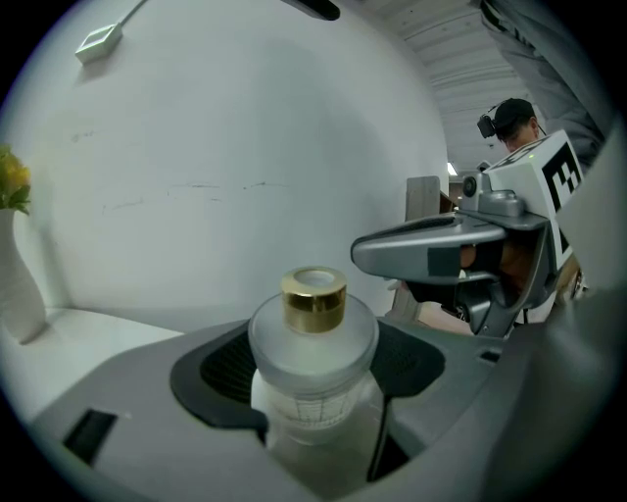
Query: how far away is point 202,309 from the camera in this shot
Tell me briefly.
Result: Its depth is about 232 millimeters.
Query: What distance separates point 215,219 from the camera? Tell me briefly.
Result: I'd say 222 millimeters.
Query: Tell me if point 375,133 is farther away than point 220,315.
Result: Yep
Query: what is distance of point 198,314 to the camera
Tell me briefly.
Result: That's 229 millimeters.
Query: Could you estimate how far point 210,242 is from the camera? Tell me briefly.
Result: Its depth is about 225 millimeters.
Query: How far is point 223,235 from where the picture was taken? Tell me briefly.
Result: Estimated at 236 millimeters.
